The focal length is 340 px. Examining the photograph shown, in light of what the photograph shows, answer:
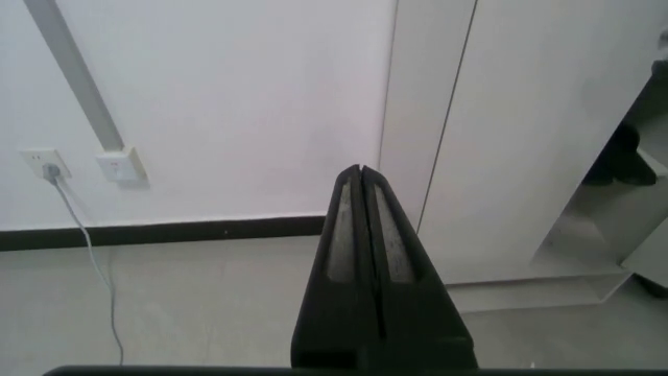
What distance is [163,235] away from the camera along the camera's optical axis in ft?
2.480

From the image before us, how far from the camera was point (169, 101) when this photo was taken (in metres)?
0.578

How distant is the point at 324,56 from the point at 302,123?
12.8 centimetres

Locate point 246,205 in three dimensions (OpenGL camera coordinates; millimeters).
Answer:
(-182, -29, -739)

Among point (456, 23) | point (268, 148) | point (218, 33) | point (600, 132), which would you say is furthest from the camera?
point (268, 148)

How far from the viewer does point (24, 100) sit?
0.556m

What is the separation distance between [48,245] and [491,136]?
913mm

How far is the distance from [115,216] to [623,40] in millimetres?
881

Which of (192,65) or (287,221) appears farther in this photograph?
(287,221)

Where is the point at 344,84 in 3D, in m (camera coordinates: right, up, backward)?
(0.026, 0.189, -0.586)

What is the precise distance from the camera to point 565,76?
349 millimetres

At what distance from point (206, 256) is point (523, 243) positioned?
25.18 inches

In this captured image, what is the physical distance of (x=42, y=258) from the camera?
0.752 meters

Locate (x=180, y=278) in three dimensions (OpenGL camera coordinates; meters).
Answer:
(-0.326, -0.188, -0.731)

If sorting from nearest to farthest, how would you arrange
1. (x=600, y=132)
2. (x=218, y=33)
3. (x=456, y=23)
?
(x=456, y=23) < (x=600, y=132) < (x=218, y=33)

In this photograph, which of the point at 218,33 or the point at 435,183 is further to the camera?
the point at 218,33

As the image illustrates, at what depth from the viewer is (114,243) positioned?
757mm

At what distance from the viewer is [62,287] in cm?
71.1

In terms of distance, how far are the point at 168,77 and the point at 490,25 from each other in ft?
1.589

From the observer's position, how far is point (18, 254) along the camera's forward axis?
0.756 meters

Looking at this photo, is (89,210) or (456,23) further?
(89,210)

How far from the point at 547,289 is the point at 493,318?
0.478 feet

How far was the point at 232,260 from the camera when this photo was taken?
0.758m
